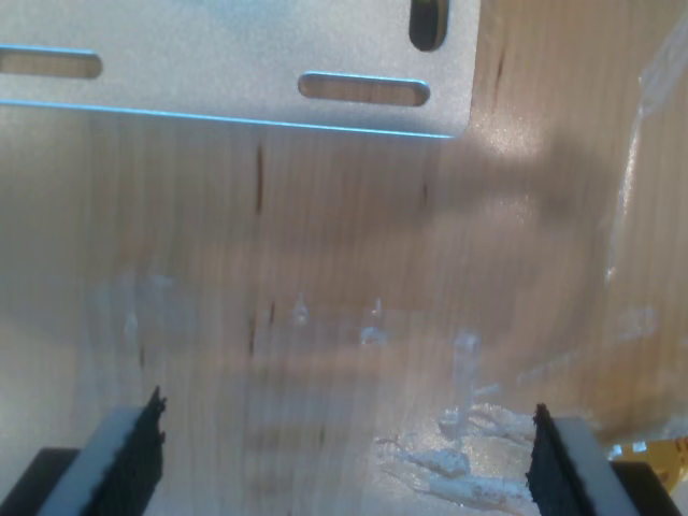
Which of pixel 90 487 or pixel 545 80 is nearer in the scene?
pixel 90 487

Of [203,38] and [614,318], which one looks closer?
[203,38]

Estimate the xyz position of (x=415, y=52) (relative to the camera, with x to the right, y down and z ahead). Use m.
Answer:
(0.015, -0.049, 0.158)

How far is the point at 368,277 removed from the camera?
0.557 ft

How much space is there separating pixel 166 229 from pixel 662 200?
0.128 m

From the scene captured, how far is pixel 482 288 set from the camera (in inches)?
6.78

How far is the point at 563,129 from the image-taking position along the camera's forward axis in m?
0.168

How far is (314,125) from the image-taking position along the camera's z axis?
0.523 feet

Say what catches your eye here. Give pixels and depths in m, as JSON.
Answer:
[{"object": "slotted metal plate", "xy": [235, 65], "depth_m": 0.156}]

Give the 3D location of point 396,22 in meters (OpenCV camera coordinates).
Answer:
(0.011, -0.056, 0.157)

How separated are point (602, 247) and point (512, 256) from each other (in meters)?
0.024

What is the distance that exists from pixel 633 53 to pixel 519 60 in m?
0.029

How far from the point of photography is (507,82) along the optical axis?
0.165m

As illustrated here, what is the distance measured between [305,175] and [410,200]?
0.090ft

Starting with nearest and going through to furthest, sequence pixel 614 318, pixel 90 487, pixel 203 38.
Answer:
pixel 90 487 → pixel 203 38 → pixel 614 318

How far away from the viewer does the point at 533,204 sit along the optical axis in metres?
0.170

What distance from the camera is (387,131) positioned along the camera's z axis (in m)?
0.161

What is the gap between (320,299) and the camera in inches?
6.68
